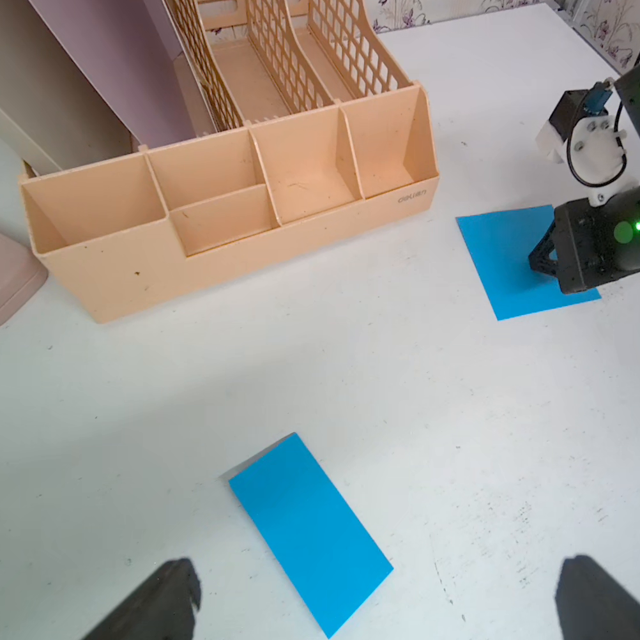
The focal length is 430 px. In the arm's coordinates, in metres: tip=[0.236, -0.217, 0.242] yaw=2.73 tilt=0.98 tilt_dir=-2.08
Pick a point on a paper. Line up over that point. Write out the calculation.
Paper: pixel (335, 564)
Going straight down, the gripper lands at: (334, 582)
Gap right in the picture ≈ 0.000 m
Gap up in the picture ≈ 0.010 m
Picture right, in the arm's axes = (cos(yaw), sin(yaw)) = (cos(2.73), sin(2.73)) = (-0.916, 0.400)
Picture up, in the arm's axes = (-sin(yaw), cos(yaw)) = (-0.400, -0.916)
Move = gap right × picture right + gap up × picture up = 0.000 × (-0.916, 0.400) + 0.010 × (-0.400, -0.916) = (-0.004, -0.009) m
Goal = tip + move = (0.236, -0.217) + (-0.004, -0.009) = (0.232, -0.226) m
Length of the move = √((-0.004)² + (-0.009)²) = 0.010 m
Lined up already (within 0.02 m)? 0.010 < 0.02, so yes
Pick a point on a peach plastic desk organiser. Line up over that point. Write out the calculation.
Peach plastic desk organiser: pixel (156, 223)
Going straight down, the gripper lands at: (334, 582)
Gap right in the picture ≈ -0.136 m
Gap up in the picture ≈ 0.205 m
Picture right, in the arm's axes = (cos(yaw), sin(yaw)) = (cos(2.73), sin(2.73)) = (-0.916, 0.400)
Picture up, in the arm's axes = (-sin(yaw), cos(yaw)) = (-0.400, -0.916)
Move = gap right × picture right + gap up × picture up = -0.136 × (-0.916, 0.400) + 0.205 × (-0.400, -0.916) = (0.043, -0.242) m
Goal = tip + move = (0.236, -0.217) + (0.043, -0.242) = (0.279, -0.459) m
Length of the move = √(0.043² + (-0.242)²) = 0.246 m
Lined up already (within 0.02 m)? 0.246 ≥ 0.02, so no
